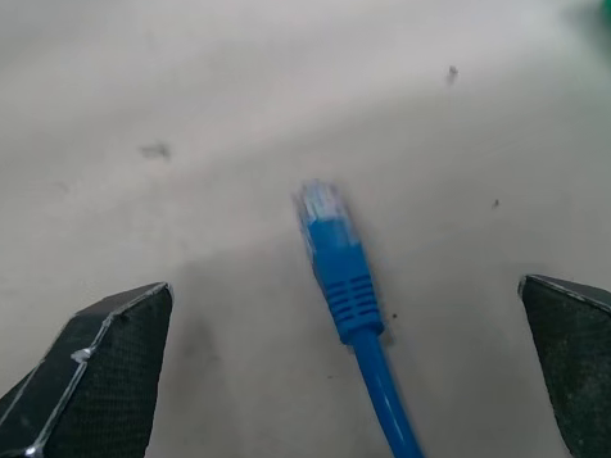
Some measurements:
Q: Tell me how far into the scene the point at column 520, row 382 sits, measured from the camera. Report lengths in mm.
A: 94 mm
Q: Need to know the nearer one: the point at column 247, row 31 or the point at column 421, row 406.
A: the point at column 421, row 406
Q: How far away does the point at column 481, row 51 sit from the point where this was shot? Report lengths in mm.
A: 147 mm
Q: depth from camera for the point at column 532, row 230
Report lengths in mm.
A: 112 mm
Q: Which is the more faraway one, the point at column 235, row 31 or the point at column 235, row 343?
A: the point at column 235, row 31
Q: how far is it the point at column 235, row 343 to the point at column 247, row 31
Report lengths in mm.
A: 103 mm
Q: What distance is there between the point at column 421, row 406 and the point at column 481, row 51? Report lengths in mm.
A: 104 mm
